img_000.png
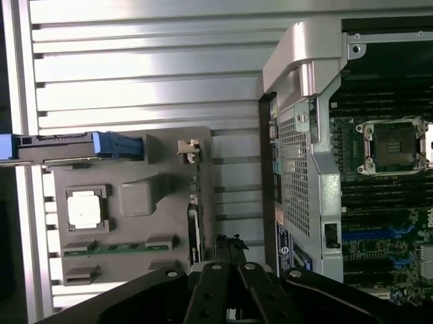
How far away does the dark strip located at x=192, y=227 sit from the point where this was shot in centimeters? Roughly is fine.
29 cm
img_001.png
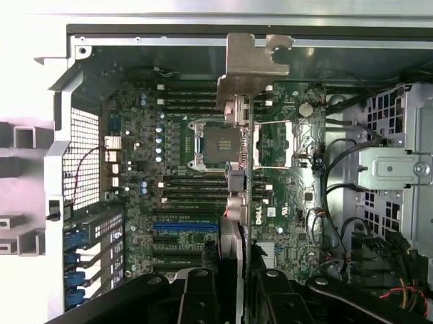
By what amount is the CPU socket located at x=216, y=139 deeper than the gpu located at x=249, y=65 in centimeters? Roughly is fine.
28 cm
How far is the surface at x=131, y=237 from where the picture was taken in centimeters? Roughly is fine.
40 cm
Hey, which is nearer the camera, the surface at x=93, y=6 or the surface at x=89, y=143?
The surface at x=89, y=143
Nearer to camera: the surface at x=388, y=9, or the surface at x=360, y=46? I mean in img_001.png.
The surface at x=360, y=46
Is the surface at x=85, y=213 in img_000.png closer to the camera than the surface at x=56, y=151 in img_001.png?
No
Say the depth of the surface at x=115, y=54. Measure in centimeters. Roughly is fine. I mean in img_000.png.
37 cm
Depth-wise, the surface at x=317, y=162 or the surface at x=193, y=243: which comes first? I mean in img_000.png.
The surface at x=317, y=162
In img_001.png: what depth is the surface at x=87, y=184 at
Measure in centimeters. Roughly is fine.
33 cm
